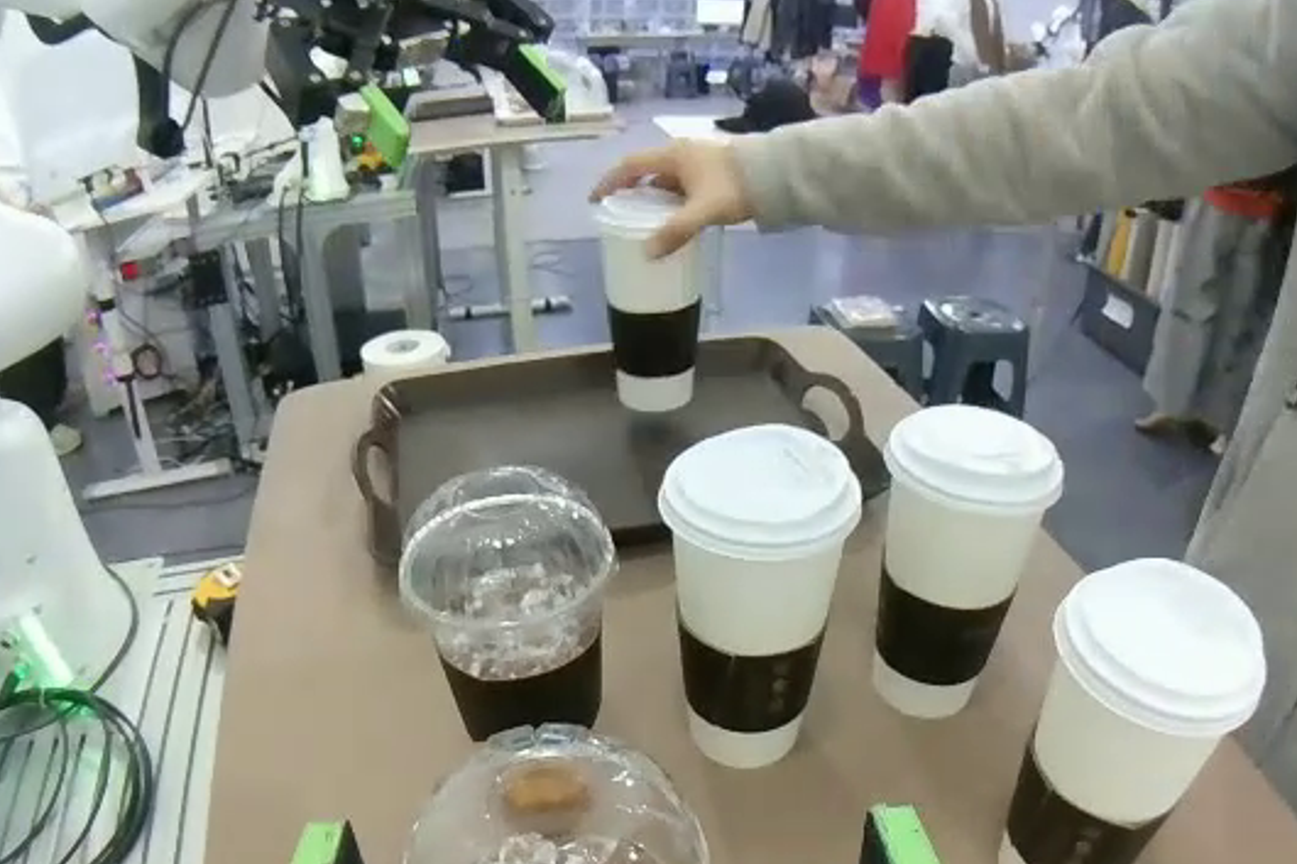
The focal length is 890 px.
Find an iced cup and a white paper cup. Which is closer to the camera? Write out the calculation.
Iced cup: pixel (505, 556), depth ≈ 35.0 cm
White paper cup: pixel (975, 476), depth ≈ 39.5 cm
Compare the depths: 35.0 < 39.5
Closer: iced cup
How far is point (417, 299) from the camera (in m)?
2.388
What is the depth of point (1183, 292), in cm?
248.8
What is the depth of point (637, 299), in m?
0.680
